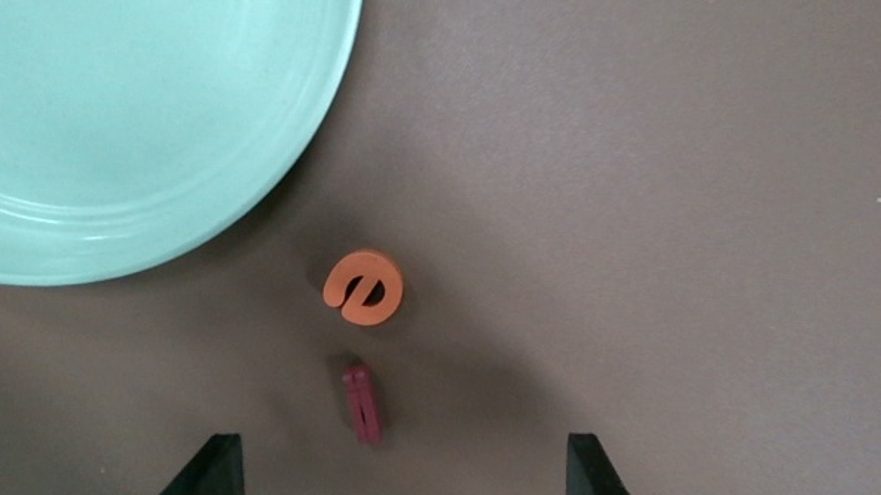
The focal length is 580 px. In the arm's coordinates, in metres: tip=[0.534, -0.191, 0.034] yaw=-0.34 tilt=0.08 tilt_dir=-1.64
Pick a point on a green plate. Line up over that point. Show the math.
Green plate: at (161, 15)
Where the gripper would land: (410, 385)
Gap right in the image: about -0.077 m
Gap up in the image: about 0.128 m
Image right, in the arm's axes = (cos(yaw), sin(yaw)) = (cos(-0.34), sin(-0.34)) = (0.943, -0.333)
Image up, in the arm's axes = (-sin(yaw), cos(yaw)) = (0.333, 0.943)
Move = gap right * image right + gap up * image up = -0.077 * (0.943, -0.333) + 0.128 * (0.333, 0.943) = (-0.030, 0.146) m
Goal = tip + move = (0.534, -0.191) + (-0.030, 0.146) = (0.504, -0.045) m
Length of the move = sqrt((-0.030)^2 + 0.146^2) = 0.149 m
Lined up already (within 0.02 m)? 0.149 >= 0.02, so no
